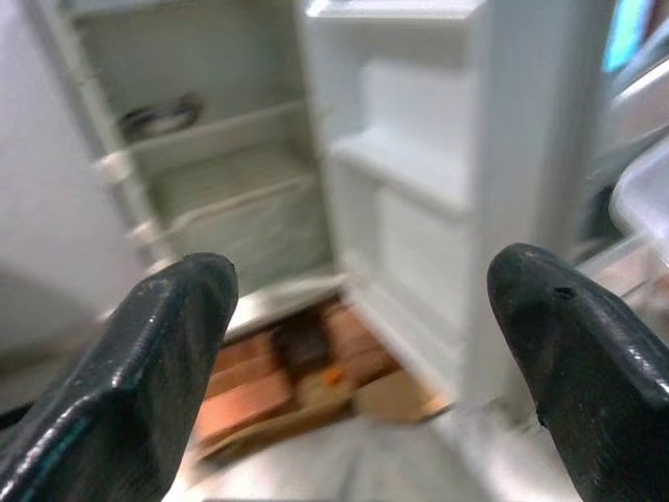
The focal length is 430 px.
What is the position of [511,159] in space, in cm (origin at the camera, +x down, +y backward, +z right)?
(-8.2, -38.3, 15.7)

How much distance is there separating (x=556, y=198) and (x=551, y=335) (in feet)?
1.30

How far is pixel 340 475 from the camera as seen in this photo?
2.772ft

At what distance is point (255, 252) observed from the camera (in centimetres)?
92.5

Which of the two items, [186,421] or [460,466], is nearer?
[186,421]

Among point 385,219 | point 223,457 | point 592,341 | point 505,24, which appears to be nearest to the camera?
point 592,341

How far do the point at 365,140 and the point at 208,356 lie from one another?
1.952 feet

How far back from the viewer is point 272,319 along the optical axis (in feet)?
3.00

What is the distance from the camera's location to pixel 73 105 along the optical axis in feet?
1.96

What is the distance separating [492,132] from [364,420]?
739mm

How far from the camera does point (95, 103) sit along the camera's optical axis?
60.6 cm

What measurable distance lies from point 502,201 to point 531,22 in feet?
0.50

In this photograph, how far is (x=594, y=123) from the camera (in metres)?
0.37

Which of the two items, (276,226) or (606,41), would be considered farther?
(276,226)

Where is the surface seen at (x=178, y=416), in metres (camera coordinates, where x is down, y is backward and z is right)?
(0.028, -0.072, -0.027)

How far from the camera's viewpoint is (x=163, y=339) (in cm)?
6.5

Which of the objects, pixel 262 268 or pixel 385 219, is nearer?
pixel 385 219

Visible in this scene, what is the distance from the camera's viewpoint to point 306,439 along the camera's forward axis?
908mm

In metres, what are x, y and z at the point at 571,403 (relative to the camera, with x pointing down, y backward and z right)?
(0.026, -0.072, 0.040)

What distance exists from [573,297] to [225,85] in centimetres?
101.2

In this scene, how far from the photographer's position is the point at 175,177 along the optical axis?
3.117ft

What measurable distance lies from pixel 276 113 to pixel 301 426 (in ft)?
2.18

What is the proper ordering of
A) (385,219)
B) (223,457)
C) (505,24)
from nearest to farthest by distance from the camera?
(505,24)
(385,219)
(223,457)
